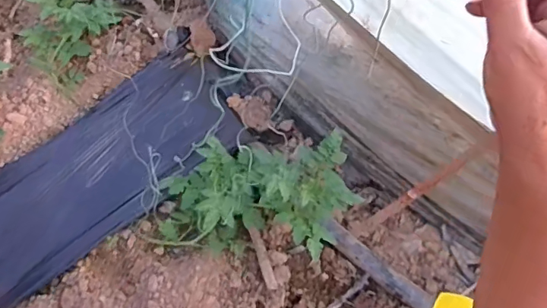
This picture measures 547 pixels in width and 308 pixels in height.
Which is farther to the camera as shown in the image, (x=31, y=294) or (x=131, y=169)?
(x=131, y=169)

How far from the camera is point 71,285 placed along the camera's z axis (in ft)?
4.240

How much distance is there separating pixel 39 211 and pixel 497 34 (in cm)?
134.5

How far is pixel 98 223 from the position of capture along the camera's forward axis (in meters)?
1.364

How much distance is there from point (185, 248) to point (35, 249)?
431 mm

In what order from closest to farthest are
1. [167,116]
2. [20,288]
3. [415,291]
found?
[20,288], [415,291], [167,116]

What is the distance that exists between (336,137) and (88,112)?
32.50 inches

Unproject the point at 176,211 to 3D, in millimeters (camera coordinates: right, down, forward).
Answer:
(-290, 169, 1395)

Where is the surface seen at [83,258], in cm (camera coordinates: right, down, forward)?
(-54.7, 30.0, 132.3)

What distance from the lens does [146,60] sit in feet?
5.308

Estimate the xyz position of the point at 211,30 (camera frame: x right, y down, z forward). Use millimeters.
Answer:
(-220, -433, 1624)

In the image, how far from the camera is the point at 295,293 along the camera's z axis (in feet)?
4.670

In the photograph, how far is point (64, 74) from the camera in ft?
5.031

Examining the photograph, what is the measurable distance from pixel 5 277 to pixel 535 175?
1308 mm

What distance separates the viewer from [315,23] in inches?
56.68

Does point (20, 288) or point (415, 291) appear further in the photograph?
point (415, 291)

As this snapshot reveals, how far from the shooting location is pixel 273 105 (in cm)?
163.1

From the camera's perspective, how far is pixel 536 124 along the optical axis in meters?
0.333

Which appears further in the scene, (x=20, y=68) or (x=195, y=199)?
(x=20, y=68)

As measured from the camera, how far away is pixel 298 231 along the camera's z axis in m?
1.292

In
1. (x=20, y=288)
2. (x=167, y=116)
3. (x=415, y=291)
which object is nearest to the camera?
(x=20, y=288)

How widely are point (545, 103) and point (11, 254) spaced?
135.1cm

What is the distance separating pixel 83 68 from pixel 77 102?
0.410 feet
